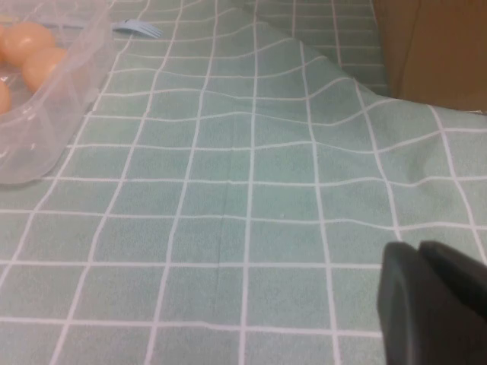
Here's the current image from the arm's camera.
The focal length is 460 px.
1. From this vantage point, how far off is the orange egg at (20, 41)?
The depth is 42.6 cm.
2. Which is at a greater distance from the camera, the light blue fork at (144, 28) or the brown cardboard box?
I think the light blue fork.
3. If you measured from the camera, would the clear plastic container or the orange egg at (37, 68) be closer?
Pretty sure it's the clear plastic container.
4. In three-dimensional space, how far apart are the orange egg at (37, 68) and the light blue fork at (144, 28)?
Looks like 15.9 cm.
